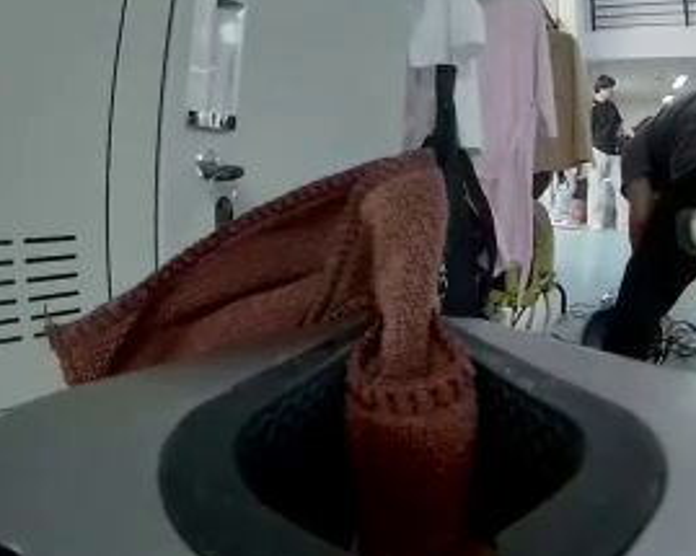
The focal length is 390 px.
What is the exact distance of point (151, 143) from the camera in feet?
0.751

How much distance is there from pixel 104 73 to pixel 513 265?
1.219 meters

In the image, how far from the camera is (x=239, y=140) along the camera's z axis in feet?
0.910

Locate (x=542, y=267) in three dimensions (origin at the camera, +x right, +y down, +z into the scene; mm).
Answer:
(802, -8, 1558)

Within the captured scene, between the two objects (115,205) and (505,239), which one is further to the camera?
(505,239)

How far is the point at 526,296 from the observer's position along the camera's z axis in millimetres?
1457

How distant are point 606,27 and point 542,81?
5.182 meters

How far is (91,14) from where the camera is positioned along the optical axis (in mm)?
171

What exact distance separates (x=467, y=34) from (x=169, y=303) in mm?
906

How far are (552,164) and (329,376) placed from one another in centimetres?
161.8

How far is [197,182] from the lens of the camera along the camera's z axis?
26.3 cm

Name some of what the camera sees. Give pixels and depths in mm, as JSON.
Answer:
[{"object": "cloth", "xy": [394, 381], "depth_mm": 87}]

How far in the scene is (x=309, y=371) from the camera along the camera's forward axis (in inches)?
3.37

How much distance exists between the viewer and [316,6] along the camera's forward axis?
287 mm

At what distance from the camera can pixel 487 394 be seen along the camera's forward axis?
88 mm

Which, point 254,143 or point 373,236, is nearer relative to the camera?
point 373,236

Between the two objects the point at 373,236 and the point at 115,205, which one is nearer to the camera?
the point at 373,236

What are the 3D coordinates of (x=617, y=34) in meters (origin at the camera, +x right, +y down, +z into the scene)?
(3.926, -3.236, 4.063)
